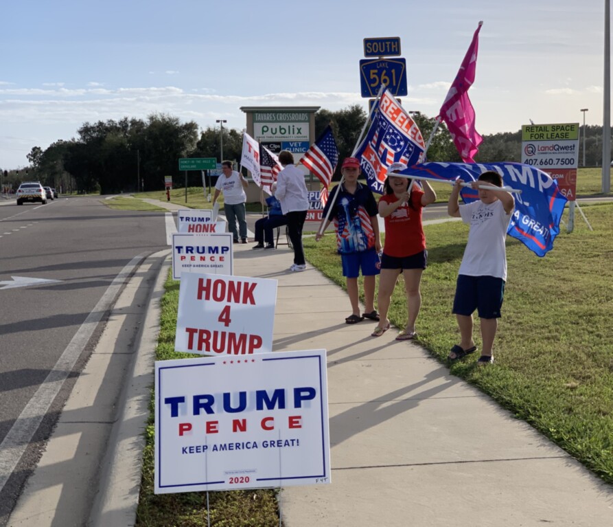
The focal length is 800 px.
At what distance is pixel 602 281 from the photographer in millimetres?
10781

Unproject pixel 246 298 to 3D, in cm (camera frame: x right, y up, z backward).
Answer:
(-35, -21, -471)

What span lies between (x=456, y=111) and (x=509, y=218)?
195cm

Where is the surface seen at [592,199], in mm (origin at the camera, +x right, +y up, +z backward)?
(11794, 2630, -32906)

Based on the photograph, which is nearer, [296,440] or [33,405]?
[296,440]

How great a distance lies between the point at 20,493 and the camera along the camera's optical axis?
457cm

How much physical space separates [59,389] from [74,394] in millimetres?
204

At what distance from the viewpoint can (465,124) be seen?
8.09 meters

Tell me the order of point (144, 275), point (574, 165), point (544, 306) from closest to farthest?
point (544, 306) → point (144, 275) → point (574, 165)

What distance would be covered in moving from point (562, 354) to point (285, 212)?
21.9 feet

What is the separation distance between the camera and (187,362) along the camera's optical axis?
374 cm

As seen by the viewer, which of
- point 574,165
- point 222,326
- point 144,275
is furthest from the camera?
point 574,165

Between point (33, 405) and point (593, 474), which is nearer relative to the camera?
point (593, 474)

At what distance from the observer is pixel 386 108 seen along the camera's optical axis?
8.85 meters

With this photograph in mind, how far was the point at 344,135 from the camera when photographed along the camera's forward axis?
7788 cm

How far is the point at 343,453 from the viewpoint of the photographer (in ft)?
15.8

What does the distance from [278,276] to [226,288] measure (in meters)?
7.83

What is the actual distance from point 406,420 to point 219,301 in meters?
1.57

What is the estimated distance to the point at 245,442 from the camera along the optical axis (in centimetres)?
375

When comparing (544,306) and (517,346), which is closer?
(517,346)

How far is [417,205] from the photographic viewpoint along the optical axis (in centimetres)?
757

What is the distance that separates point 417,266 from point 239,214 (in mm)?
10264

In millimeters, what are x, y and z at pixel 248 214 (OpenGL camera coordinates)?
(-2301, 1949, -31500)
